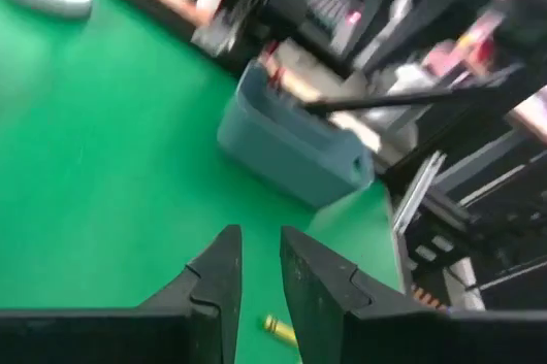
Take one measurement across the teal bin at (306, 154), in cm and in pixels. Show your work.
Real size ≈ 18.3 cm
Edges: (231, 100), (355, 191)
Size in pixels = √((355 − 231)² + (191 − 100)²) = 154 px
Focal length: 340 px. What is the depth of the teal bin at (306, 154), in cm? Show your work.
Depth = focal length × real size / size in pixels = 340 × 18.3 / 154 = 40.4 cm
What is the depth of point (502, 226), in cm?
62.1
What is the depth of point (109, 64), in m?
0.418
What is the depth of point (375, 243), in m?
0.481
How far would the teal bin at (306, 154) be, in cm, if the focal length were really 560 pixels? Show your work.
Depth = focal length × real size / size in pixels = 560 × 18.3 / 154 = 66.5 cm
